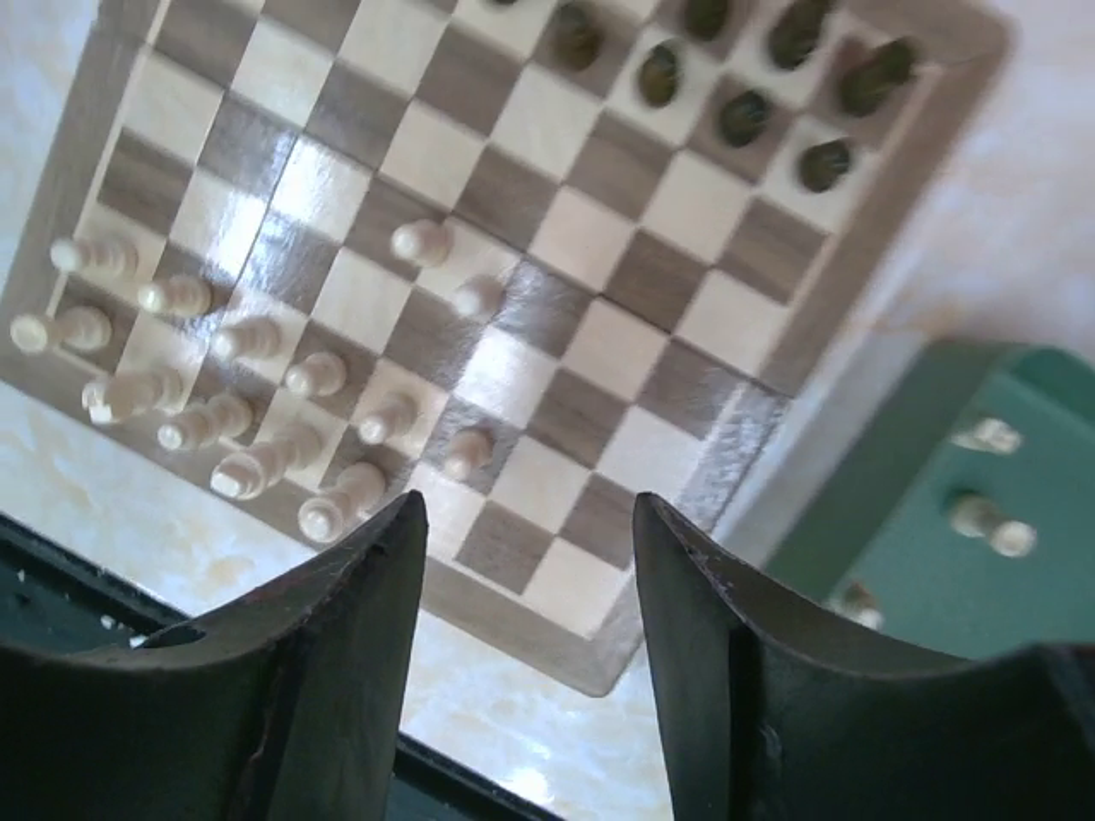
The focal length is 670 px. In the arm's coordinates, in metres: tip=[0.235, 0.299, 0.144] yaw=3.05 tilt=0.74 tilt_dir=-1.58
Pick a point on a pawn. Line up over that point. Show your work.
Pawn: at (81, 329)
Spot straight below the gripper: (554, 432)
Error right in the picture ≈ -0.177 m
Error up in the picture ≈ 0.038 m
Picture right, in the arm's axes = (cos(yaw), sin(yaw)) = (cos(3.05), sin(3.05)) = (-0.996, 0.091)
Picture up, in the arm's axes = (-sin(yaw), cos(yaw)) = (-0.091, -0.996)
Move = error right · picture right + error up · picture up = -0.177 · (-0.996, 0.091) + 0.038 · (-0.091, -0.996) = (0.173, -0.054) m
Goal = tip + move = (0.235, 0.299) + (0.173, -0.054) = (0.408, 0.245) m
Distance to move = √(0.173² + (-0.054)²) = 0.181 m
Lined up already (within 0.02 m)? 0.181 ≥ 0.02, so no
